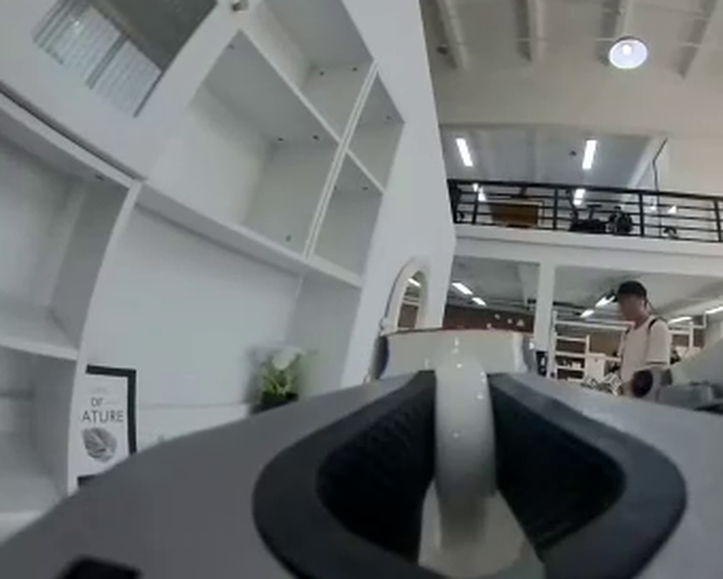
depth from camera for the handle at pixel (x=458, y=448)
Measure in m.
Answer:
The handle at pixel (x=458, y=448) is at a depth of 0.103m.
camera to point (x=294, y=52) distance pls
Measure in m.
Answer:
Seen from the camera, point (x=294, y=52) lies at a depth of 0.855m.
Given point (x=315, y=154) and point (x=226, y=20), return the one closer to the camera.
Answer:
Between point (x=315, y=154) and point (x=226, y=20), the one closer to the camera is point (x=226, y=20).
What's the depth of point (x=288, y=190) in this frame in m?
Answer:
In camera coordinates, point (x=288, y=190) has a depth of 0.847m.
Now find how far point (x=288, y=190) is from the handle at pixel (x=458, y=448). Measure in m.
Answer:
The handle at pixel (x=458, y=448) and point (x=288, y=190) sit about 0.839m from each other.
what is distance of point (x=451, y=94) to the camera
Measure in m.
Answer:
From the look of it, point (x=451, y=94) is 5.240m from the camera.
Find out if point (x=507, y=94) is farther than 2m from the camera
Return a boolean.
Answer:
True
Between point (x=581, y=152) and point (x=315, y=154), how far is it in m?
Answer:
The direct distance between point (x=315, y=154) and point (x=581, y=152) works out to 6.349m.
